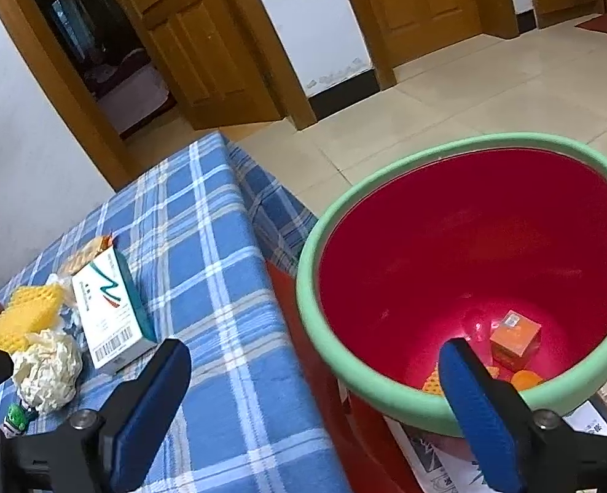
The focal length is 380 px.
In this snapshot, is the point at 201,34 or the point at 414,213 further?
the point at 201,34

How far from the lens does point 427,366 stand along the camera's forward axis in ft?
1.32

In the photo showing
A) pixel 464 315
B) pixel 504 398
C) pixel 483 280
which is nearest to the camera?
pixel 504 398

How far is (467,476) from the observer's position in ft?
1.03

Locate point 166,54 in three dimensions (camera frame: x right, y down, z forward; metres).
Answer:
(-0.818, -1.129, 1.922)

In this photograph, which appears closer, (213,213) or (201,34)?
(213,213)

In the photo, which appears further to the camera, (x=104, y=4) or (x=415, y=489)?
(x=104, y=4)

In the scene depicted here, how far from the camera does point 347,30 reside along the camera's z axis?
1472 mm

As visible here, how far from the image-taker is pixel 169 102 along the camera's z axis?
10.262ft

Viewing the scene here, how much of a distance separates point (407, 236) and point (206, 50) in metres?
1.83

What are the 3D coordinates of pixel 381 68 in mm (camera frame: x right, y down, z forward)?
(367, -843, 1619)

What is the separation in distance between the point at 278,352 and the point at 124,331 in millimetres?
115

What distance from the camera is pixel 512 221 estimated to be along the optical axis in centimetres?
32.2

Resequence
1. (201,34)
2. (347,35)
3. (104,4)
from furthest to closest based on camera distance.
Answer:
(104,4) → (201,34) → (347,35)

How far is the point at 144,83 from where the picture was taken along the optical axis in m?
2.94

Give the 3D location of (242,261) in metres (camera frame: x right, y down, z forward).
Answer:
(-0.044, 0.011, 0.270)

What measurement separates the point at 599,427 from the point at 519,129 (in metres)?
1.12

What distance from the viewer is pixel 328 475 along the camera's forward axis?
0.15 m

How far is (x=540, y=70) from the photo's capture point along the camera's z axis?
1321 millimetres

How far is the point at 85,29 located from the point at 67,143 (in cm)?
246.6

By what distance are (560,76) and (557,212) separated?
1.49 metres

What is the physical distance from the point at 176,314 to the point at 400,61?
1.97m

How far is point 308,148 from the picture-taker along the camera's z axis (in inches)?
60.69
